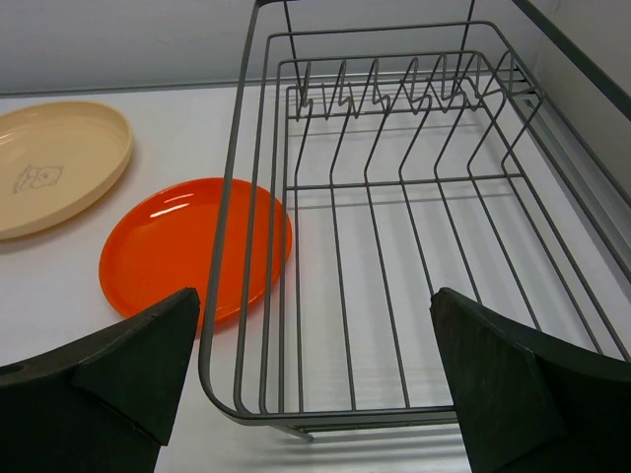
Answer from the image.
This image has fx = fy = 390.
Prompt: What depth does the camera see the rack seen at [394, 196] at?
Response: 35.1 cm

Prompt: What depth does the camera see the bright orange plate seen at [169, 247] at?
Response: 32.0 cm

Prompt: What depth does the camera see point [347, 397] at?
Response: 24.1 cm

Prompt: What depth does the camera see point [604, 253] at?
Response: 30.5 cm

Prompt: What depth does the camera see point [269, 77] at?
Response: 50.6 cm

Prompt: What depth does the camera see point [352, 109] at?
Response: 43.9 cm

